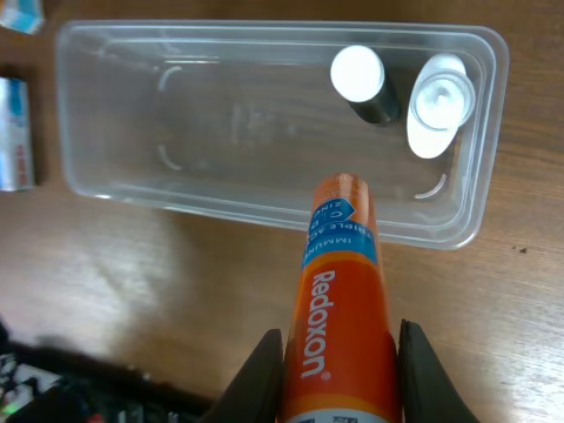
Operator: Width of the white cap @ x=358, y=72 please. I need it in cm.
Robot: 3
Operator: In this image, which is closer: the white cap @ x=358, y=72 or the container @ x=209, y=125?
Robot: white cap
